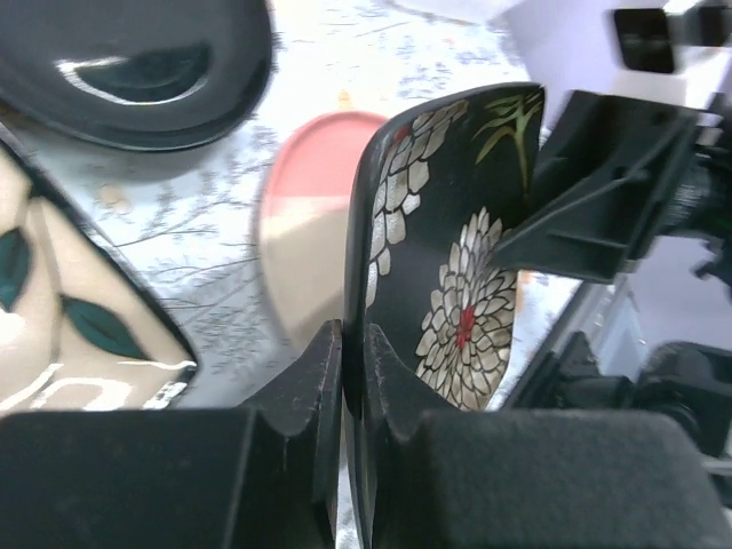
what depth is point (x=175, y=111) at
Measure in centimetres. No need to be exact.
20 cm

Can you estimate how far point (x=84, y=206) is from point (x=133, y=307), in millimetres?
63 mm

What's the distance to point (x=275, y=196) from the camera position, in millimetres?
261 mm

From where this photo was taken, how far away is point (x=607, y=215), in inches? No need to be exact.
10 in

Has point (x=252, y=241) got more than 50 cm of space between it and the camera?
no

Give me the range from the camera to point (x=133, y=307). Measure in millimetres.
172 mm

